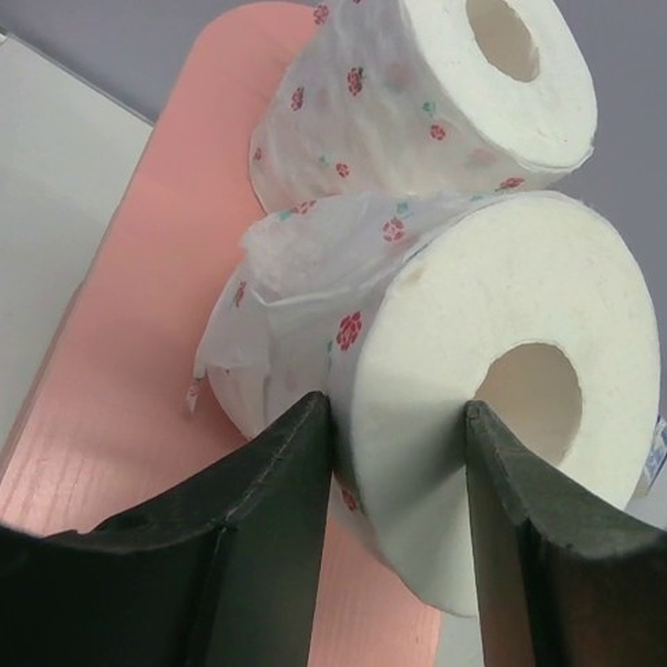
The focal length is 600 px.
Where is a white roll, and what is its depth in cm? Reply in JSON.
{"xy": [432, 100], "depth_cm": 19.4}
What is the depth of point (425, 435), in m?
0.133
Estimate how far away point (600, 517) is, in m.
0.077
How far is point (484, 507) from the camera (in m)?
0.094
